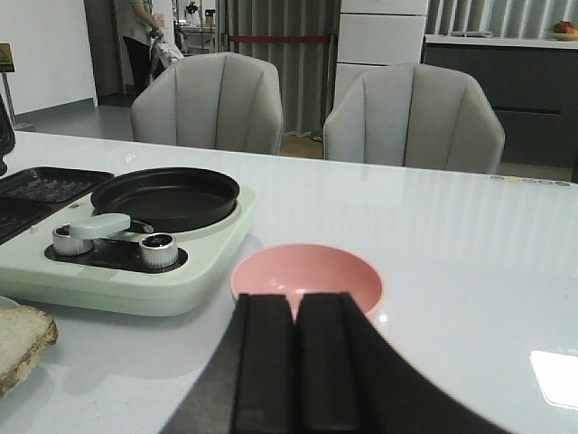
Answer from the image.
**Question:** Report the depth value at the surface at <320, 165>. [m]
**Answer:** 0.873 m

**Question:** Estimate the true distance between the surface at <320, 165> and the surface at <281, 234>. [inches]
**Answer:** 12.4 in

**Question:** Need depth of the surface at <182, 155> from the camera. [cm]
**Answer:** 90.6 cm

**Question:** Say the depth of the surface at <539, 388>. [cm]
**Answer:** 35.1 cm

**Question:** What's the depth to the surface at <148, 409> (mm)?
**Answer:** 326 mm

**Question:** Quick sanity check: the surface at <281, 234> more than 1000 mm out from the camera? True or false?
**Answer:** false

